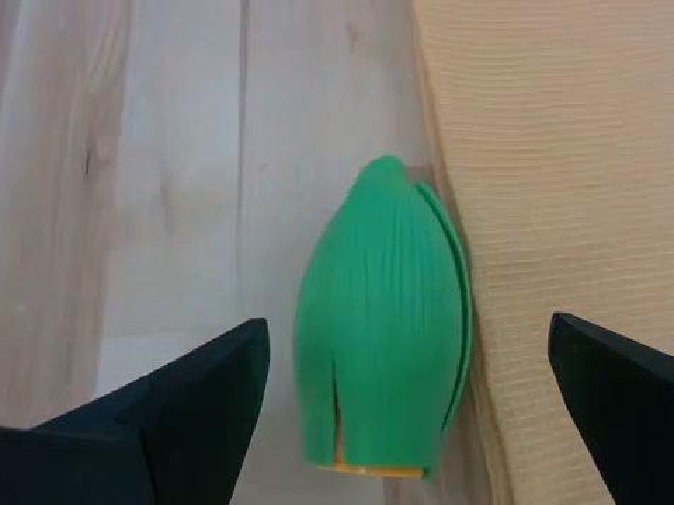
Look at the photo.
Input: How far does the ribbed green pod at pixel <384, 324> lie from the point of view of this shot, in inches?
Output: I'd say 4.3in.
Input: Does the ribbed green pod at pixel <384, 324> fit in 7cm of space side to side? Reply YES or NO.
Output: YES.
